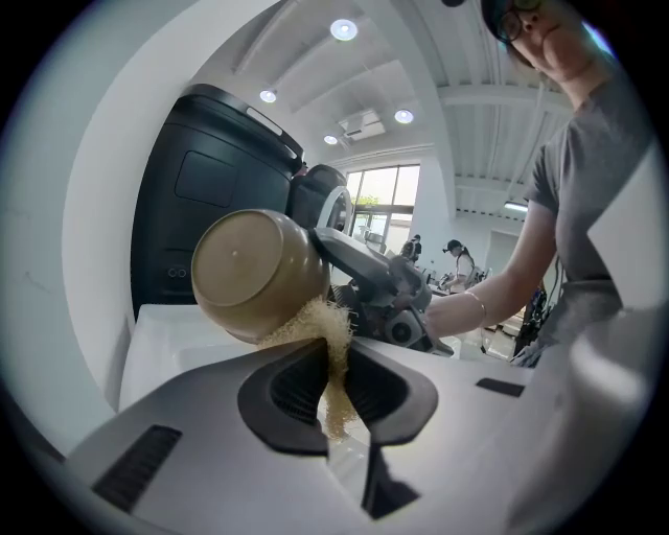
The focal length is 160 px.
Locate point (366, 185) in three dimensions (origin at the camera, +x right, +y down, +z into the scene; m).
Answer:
(1.252, -2.849, 5.380)

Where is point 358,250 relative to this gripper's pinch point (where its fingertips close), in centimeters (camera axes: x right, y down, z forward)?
(1.4, -6.4, 2.1)

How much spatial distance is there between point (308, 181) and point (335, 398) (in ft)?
2.820

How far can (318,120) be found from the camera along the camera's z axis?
4.433 meters

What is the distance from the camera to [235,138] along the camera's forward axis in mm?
339

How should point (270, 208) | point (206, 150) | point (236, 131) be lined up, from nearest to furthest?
point (206, 150)
point (236, 131)
point (270, 208)

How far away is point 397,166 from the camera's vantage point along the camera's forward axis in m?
4.569

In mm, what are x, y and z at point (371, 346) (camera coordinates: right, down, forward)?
(23, 49, 85)

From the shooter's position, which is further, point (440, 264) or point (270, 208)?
point (440, 264)

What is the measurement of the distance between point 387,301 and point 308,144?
21.016 ft

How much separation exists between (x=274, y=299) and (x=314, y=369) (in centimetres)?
4.8

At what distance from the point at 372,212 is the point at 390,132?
2.817 meters

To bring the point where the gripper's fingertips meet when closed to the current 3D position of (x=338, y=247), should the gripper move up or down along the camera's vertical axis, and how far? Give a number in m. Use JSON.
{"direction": "up", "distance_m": 0.066}

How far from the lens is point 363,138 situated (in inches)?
186.81

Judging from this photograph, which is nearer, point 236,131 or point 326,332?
point 326,332

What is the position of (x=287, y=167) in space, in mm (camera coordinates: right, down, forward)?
(-171, -368, 543)

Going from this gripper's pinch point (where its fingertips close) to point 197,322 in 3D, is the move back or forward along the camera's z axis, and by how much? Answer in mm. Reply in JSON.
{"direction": "forward", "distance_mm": 139}

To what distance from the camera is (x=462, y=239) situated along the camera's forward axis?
3349mm

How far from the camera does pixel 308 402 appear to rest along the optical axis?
7.4cm

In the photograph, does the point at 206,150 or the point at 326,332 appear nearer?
the point at 326,332

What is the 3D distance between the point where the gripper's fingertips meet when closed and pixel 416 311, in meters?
0.076

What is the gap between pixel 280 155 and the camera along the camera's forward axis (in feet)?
1.570

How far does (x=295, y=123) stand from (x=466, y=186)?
5.397 metres

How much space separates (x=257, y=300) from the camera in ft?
0.260

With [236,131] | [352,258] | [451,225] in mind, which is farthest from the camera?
[451,225]

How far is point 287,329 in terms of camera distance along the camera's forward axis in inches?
4.20

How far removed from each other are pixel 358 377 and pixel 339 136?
6.746 metres
